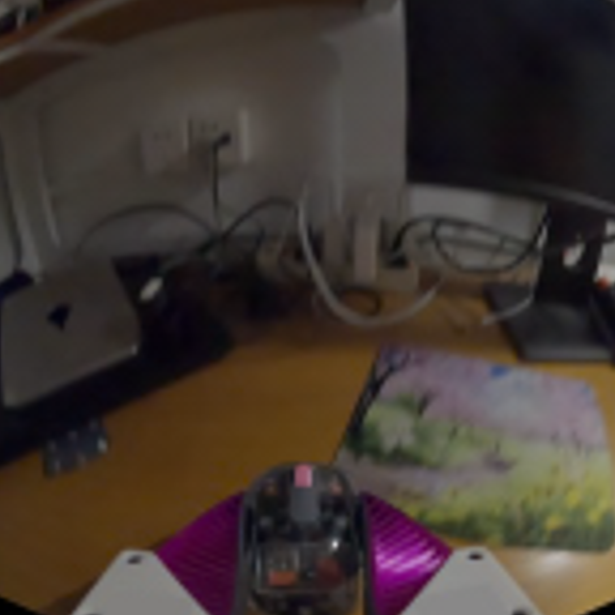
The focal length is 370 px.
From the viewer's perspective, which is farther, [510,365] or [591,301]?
[591,301]

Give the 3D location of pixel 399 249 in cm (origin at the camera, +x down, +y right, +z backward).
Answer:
(-8.5, 13.1, -52.5)

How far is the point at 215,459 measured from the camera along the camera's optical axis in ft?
0.935

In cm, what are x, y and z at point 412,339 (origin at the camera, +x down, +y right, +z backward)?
(3.5, 12.2, -42.5)

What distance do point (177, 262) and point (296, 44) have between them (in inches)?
15.95

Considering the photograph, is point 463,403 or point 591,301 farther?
point 591,301

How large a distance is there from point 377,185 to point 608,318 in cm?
40.0

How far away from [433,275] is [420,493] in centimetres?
39.3

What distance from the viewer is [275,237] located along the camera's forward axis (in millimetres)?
615

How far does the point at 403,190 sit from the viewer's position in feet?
1.805

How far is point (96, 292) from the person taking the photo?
43.5 centimetres

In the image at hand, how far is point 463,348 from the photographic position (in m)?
0.408

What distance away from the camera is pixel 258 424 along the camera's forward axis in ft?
1.044

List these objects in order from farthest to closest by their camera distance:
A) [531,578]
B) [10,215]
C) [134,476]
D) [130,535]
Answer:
[10,215]
[134,476]
[130,535]
[531,578]

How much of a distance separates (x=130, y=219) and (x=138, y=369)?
1.284 feet

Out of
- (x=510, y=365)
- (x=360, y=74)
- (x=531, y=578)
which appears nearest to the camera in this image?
(x=531, y=578)

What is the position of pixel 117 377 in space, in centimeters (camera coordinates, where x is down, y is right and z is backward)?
(6.5, -19.0, -33.3)

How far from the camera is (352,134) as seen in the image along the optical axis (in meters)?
0.528

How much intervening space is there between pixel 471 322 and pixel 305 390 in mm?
246

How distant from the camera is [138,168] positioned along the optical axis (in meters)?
0.573

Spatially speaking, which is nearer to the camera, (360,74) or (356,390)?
(356,390)

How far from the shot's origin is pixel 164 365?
13.91 inches

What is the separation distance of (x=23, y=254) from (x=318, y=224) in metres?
0.593
